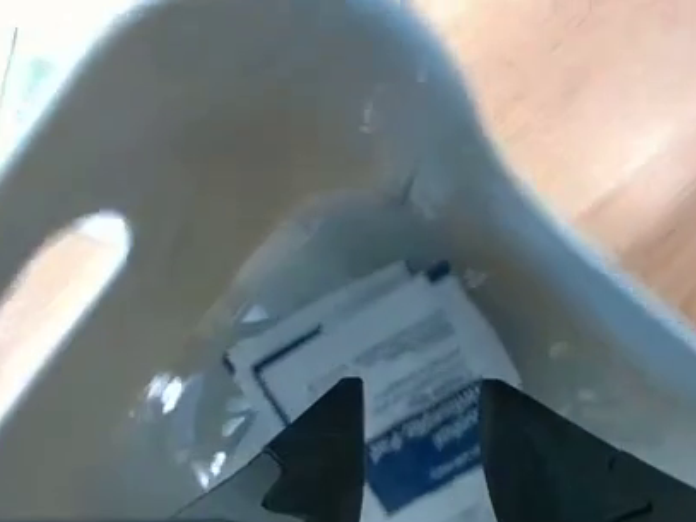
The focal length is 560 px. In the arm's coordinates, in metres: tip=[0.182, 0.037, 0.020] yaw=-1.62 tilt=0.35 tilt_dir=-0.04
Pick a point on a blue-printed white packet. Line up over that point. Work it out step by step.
Blue-printed white packet: pixel (416, 343)
Where the gripper would land: (420, 392)
Gap right in the picture ≈ -0.001 m
Gap up in the picture ≈ 0.012 m
Picture right, in the arm's axes = (cos(yaw), sin(yaw)) = (cos(-1.62), sin(-1.62)) = (-0.049, -0.999)
Picture up, in the arm's axes = (-sin(yaw), cos(yaw)) = (0.999, -0.049)
Move = gap right × picture right + gap up × picture up = -0.001 × (-0.049, -0.999) + 0.012 × (0.999, -0.049) = (0.012, 0.000) m
Goal = tip + move = (0.182, 0.037) + (0.012, 0.000) = (0.194, 0.037) m
Length of the move = √(0.012² + 0.000²) = 0.012 m
Already lined up (within 0.02 m)? 0.012 < 0.02, so yes
